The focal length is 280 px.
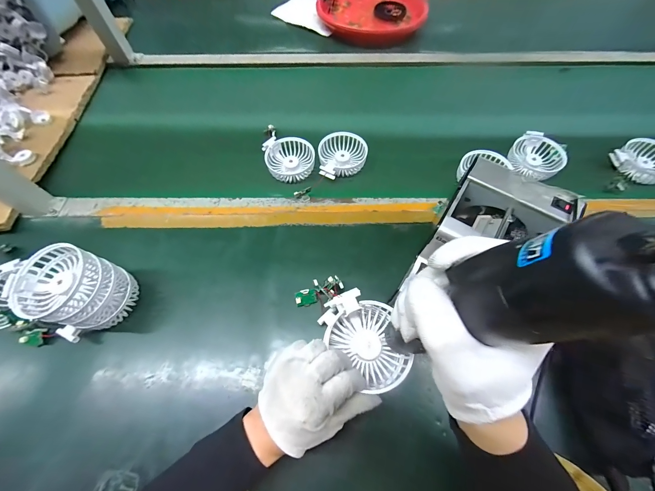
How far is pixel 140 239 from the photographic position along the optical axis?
1.477 ft

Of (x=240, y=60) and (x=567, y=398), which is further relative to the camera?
(x=240, y=60)

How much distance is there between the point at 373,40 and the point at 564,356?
29.91 inches

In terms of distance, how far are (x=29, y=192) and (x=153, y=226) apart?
0.238 meters

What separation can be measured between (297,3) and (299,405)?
38.02 inches

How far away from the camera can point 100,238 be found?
18.24 inches

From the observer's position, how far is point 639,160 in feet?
1.608

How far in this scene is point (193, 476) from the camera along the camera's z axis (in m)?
0.275

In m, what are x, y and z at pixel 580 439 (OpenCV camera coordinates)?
(0.296, 0.227, 0.325)

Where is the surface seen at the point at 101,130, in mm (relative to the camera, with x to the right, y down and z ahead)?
(-473, -240, 579)

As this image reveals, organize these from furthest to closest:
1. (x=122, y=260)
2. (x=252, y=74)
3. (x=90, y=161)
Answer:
(x=252, y=74) > (x=90, y=161) > (x=122, y=260)

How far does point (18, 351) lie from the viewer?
1.229 ft

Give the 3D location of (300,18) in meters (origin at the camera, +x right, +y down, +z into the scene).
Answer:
(-0.072, -0.602, 0.736)

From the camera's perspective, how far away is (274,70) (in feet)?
2.071

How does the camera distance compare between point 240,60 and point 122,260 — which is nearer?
point 122,260

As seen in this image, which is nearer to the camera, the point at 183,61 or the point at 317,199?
the point at 317,199

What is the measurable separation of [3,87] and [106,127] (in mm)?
217

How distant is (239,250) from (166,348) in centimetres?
17.1

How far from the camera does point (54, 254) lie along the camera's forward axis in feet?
1.161

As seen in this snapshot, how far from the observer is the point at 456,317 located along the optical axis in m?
0.137

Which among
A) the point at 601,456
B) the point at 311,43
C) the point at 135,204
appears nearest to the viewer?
the point at 601,456

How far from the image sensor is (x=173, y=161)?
0.610m

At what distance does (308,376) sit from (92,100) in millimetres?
757
